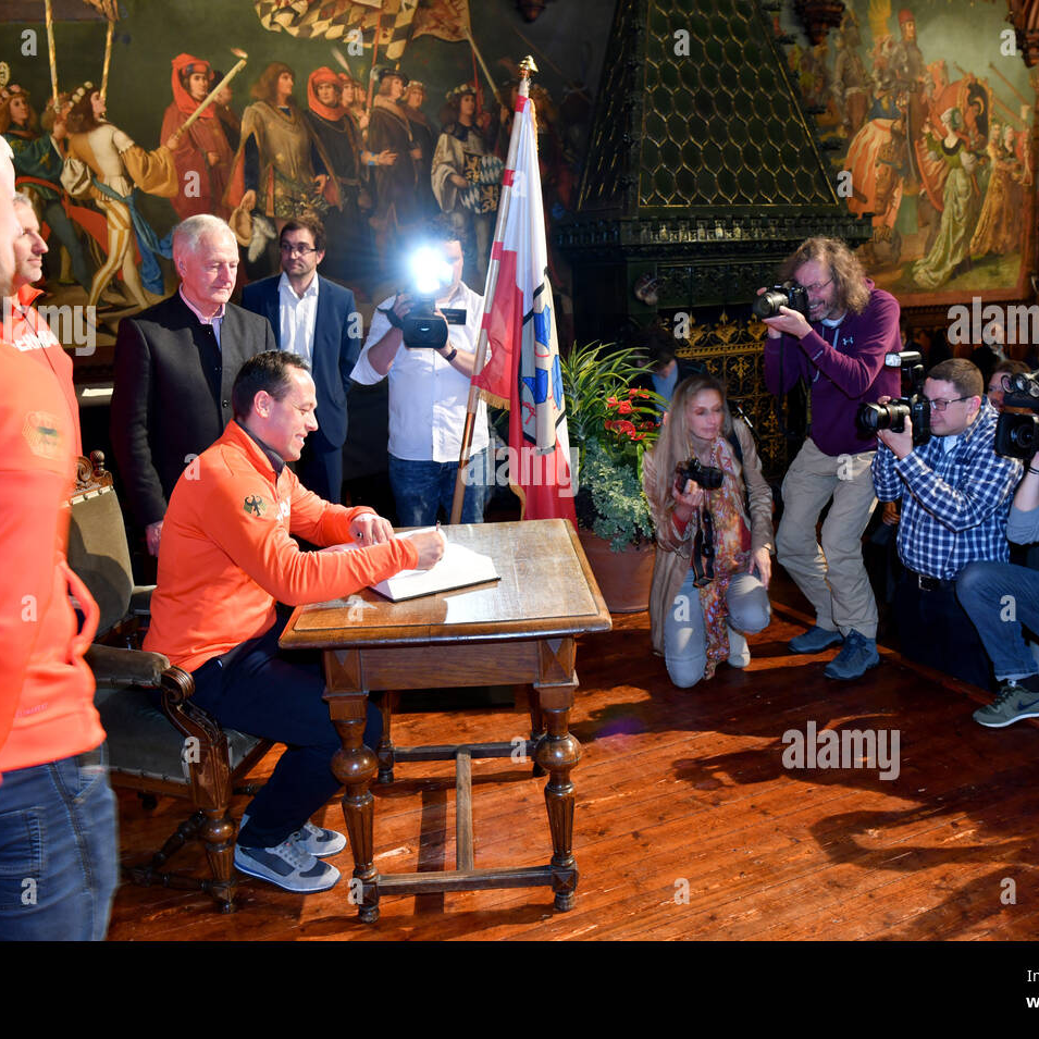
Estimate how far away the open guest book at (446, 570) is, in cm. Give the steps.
Endpoints: (373, 588), (493, 562)
Real size ≈ 35.8 cm
Size in the image = √((493 - 373)² + (588 - 562)²) = 123 px
Focal length ≈ 1000 px
Distance = focal length · real size / size in the image = 1000 · 35.8 / 123 = 291.1 cm
